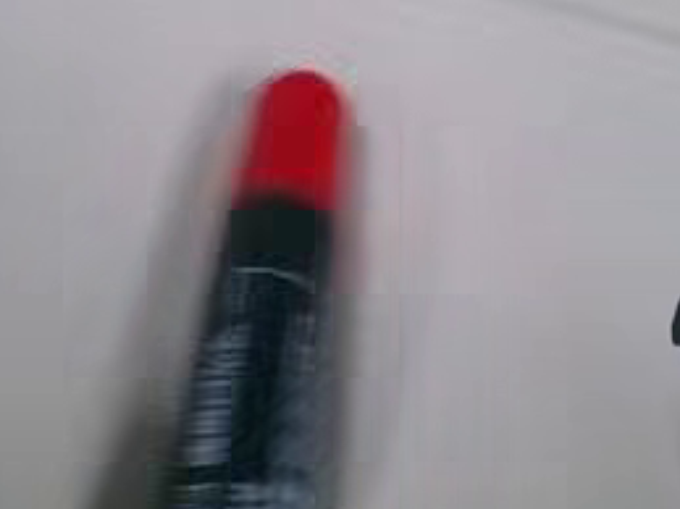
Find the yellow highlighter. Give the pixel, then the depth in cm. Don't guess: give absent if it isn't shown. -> absent
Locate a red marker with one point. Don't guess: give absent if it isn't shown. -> (248, 486)
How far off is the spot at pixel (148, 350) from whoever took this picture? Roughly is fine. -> The z-distance from the camera to the spot at pixel (148, 350) is 14 centimeters.
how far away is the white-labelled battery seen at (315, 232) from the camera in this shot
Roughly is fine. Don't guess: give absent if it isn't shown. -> absent
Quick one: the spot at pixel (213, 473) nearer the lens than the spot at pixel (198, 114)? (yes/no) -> Yes
